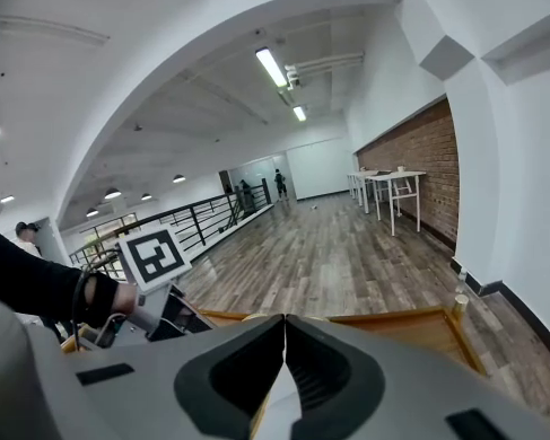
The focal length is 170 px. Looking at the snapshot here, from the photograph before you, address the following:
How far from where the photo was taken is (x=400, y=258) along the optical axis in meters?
1.381

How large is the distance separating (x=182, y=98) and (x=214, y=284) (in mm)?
3519

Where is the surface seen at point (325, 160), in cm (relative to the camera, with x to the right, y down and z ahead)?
(149.3, -178.5, 484.4)

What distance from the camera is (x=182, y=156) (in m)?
4.773

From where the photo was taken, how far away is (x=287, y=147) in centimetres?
485.8

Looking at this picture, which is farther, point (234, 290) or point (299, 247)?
point (299, 247)

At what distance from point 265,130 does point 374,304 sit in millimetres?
5001

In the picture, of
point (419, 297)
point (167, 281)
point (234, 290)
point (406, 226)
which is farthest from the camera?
point (406, 226)

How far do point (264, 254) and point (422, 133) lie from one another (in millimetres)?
2548

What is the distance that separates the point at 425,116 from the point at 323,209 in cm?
303.4

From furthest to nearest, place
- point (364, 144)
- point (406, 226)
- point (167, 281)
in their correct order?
point (364, 144)
point (406, 226)
point (167, 281)

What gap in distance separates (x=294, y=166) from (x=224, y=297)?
4.257 metres

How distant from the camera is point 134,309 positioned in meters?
0.134

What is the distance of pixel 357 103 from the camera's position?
10.567 ft

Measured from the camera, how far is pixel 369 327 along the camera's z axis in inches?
9.72

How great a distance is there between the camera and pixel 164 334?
158 mm

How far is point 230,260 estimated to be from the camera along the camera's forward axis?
2551 mm

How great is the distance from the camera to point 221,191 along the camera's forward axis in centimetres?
487.6

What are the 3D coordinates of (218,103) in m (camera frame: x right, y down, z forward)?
(-1.290, -2.651, 3.419)

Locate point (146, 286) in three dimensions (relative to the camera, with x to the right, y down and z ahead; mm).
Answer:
(-136, 66, 148)

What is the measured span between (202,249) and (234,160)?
290.7 cm

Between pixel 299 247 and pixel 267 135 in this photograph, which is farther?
pixel 267 135
